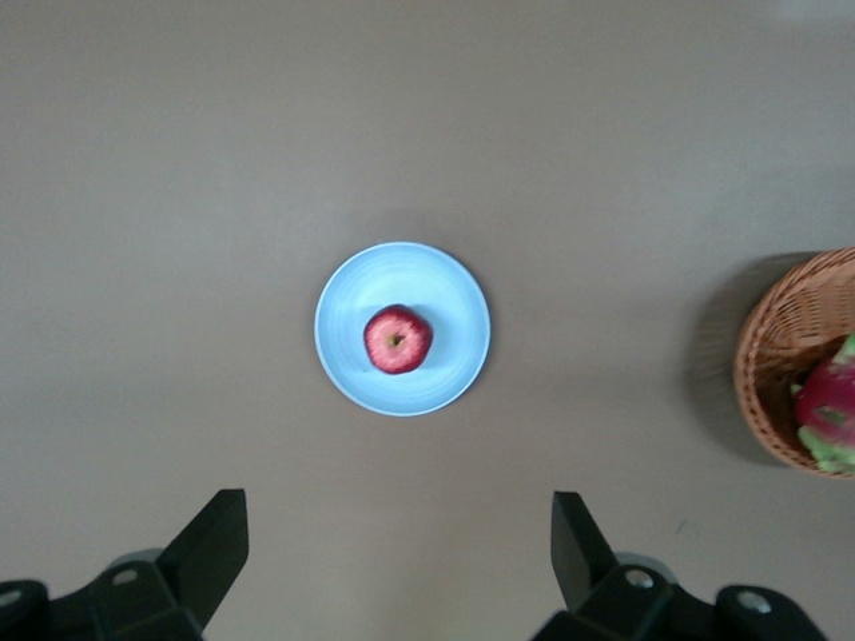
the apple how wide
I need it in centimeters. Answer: The apple: about 6.7cm.
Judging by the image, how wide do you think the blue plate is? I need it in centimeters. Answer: It's about 19.8cm across.
